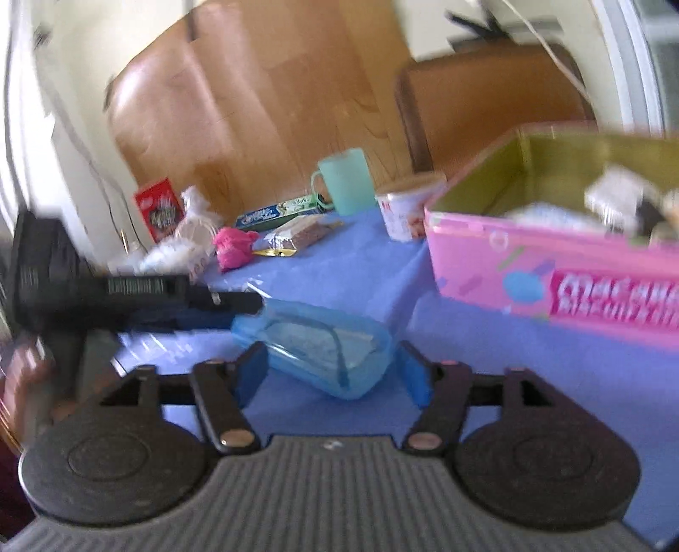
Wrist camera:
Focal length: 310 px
1. Nearer to camera: the red box at (x=159, y=212), or the surface at (x=279, y=44)?
surface at (x=279, y=44)
2. Nearer to camera: the surface at (x=64, y=326), or the surface at (x=337, y=78)?
surface at (x=64, y=326)
3. Nearer to camera: the surface at (x=115, y=281), or the surface at (x=151, y=112)?
surface at (x=115, y=281)
